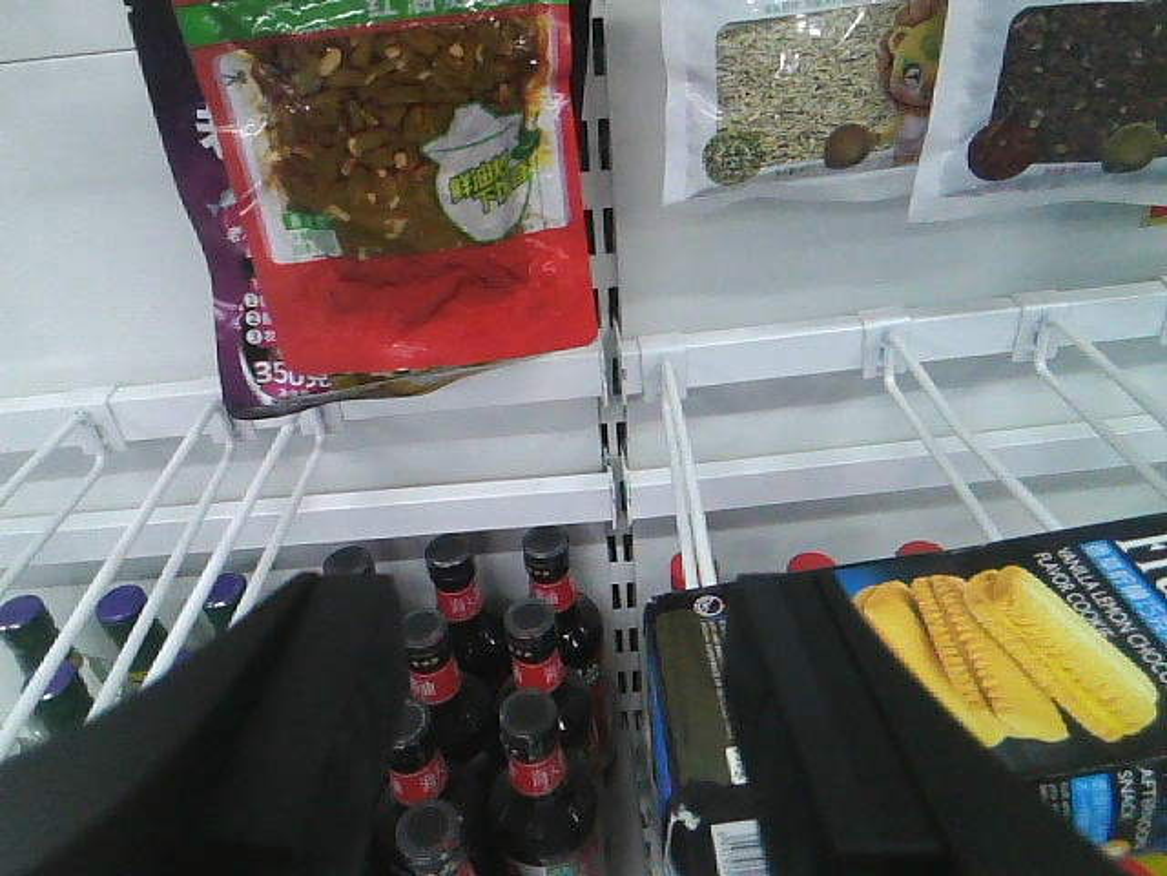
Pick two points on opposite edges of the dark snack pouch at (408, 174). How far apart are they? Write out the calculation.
True size: about 14.2 cm
Opposite edges: (234, 190), (577, 160)
Size in pixels = sqrt((577 - 234)^2 + (190 - 160)^2) = 344 px
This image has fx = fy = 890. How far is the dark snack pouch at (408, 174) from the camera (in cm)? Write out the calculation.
Depth = focal length * true size / size in pixels = 890 * 14.2 / 344 = 36.7 cm
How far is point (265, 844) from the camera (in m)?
0.073
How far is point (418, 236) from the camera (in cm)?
37.9
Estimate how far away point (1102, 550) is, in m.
0.269
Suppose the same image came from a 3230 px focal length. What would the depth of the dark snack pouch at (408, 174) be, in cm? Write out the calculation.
Depth = focal length * true size / size in pixels = 3230 * 14.2 / 344 = 133.3 cm
